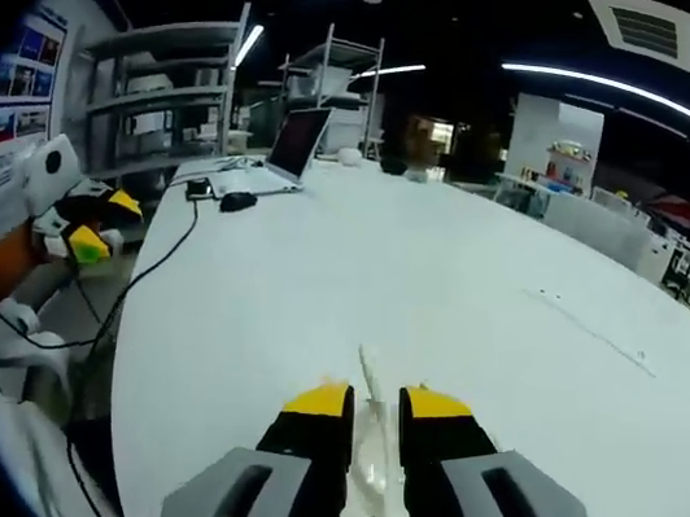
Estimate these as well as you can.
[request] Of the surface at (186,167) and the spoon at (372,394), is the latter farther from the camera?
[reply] no
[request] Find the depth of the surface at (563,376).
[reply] 21.7cm
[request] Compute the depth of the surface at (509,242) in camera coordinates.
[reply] 58.5cm
